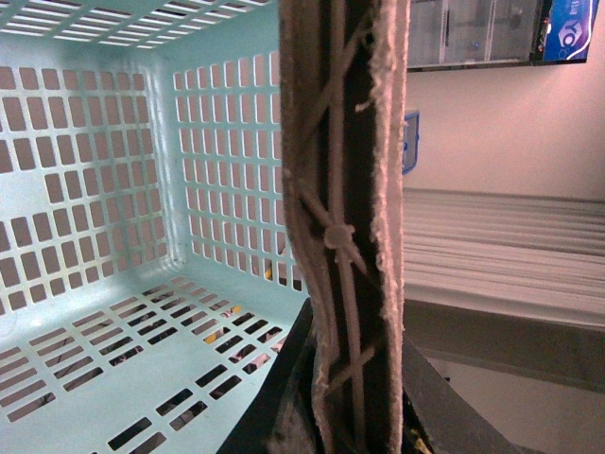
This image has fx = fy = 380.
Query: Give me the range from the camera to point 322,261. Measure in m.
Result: 0.07 metres or so.
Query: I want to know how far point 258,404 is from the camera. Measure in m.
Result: About 0.07 metres.
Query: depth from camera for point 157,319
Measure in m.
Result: I'd say 0.32 metres.
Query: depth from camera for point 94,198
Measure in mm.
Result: It's roughly 311 millimetres from the lens.
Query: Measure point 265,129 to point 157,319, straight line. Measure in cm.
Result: The distance is about 18 centimetres.
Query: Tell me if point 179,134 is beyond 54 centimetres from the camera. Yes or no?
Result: No
